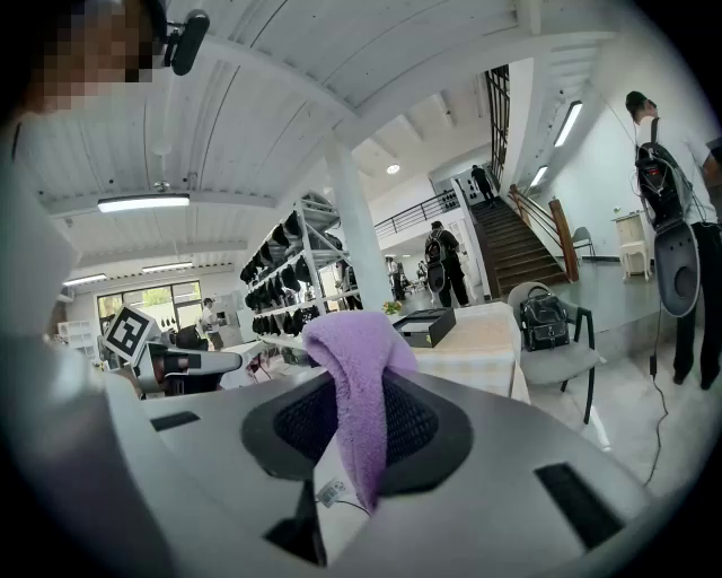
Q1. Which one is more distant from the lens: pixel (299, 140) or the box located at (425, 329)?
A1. pixel (299, 140)

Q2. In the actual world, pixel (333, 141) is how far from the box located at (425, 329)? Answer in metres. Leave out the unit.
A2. 2.07

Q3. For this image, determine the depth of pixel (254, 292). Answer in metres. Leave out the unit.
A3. 2.10

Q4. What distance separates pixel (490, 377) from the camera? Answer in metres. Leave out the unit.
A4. 0.36

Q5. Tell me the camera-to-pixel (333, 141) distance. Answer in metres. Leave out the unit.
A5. 1.55

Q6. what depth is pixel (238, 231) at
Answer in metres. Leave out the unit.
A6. 3.20

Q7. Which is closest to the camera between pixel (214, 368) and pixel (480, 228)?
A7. pixel (214, 368)

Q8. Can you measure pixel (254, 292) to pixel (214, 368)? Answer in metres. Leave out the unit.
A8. 2.31

